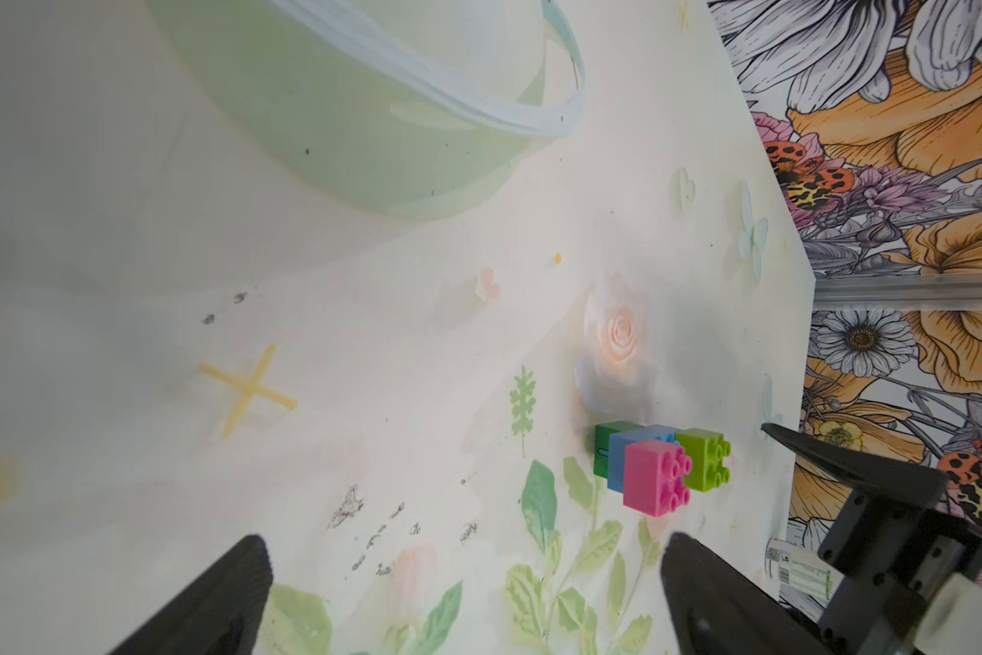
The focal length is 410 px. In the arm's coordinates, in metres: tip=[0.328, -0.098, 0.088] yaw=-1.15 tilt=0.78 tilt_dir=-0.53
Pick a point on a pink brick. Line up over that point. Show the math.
Pink brick: pixel (657, 463)
Where the gripper would land: (337, 459)
Gap right in the image ≈ 0.163 m
Gap up in the image ≈ -0.026 m
Image right, in the arm's axes = (cos(yaw), sin(yaw)) = (cos(-1.15), sin(-1.15)) = (0.408, -0.913)
Image up, in the arm's axes = (-sin(yaw), cos(yaw)) = (0.913, 0.408)
Move = gap right * image right + gap up * image up = 0.163 * (0.408, -0.913) + (-0.026) * (0.913, 0.408) = (0.043, -0.159) m
Goal = tip + move = (0.328, -0.098) + (0.043, -0.159) = (0.371, -0.257) m
Length of the move = sqrt(0.043^2 + (-0.159)^2) = 0.165 m
Lined up before the move (within 0.02 m)? 0.165 >= 0.02, so no
